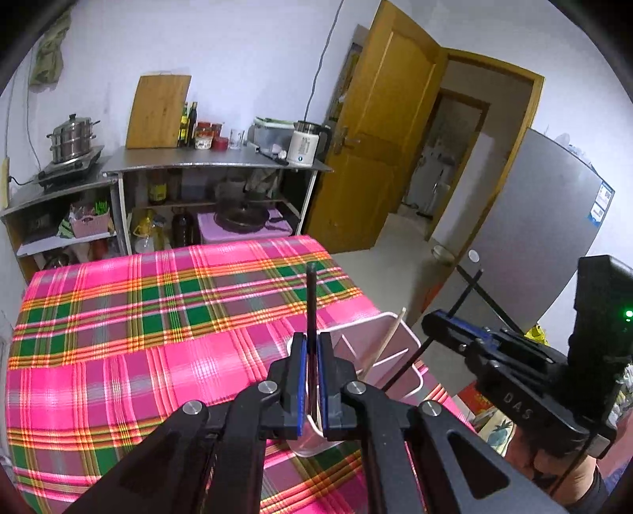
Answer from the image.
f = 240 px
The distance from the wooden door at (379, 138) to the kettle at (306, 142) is 62.7 centimetres.
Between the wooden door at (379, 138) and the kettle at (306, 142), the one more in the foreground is the kettle.
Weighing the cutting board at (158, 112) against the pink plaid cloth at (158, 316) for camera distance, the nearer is the pink plaid cloth.
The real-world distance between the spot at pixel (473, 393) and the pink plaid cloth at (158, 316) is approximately 150.9 centimetres.
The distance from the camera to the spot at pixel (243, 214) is 129.9 centimetres.
